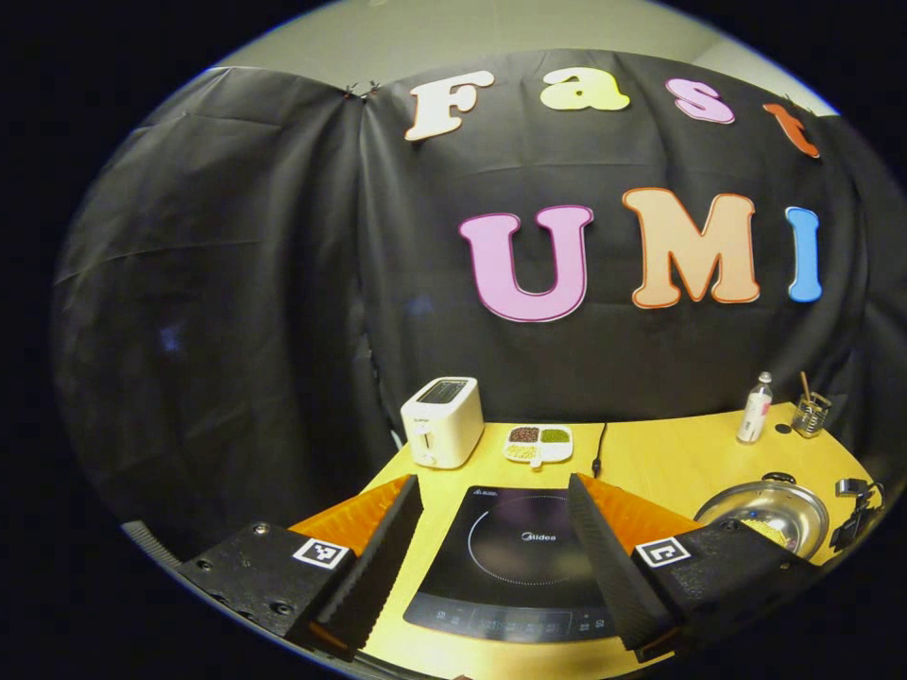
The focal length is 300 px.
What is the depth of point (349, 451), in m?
0.721
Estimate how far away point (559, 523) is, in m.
0.367
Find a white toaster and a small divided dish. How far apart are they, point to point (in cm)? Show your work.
White toaster: pixel (442, 421), depth ≈ 56.5 cm
Small divided dish: pixel (539, 444), depth ≈ 64.2 cm
Difference in the image plane ≈ 21.8 cm
Depth difference = 64.2 - 56.5 = 7.7 cm
Total distance = √(difference in the image plane² + depth difference²) = √(21.8² + 7.7²) = 23.1 cm
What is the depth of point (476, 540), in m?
0.347
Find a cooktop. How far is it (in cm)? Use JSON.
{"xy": [517, 567], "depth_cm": 29.0}
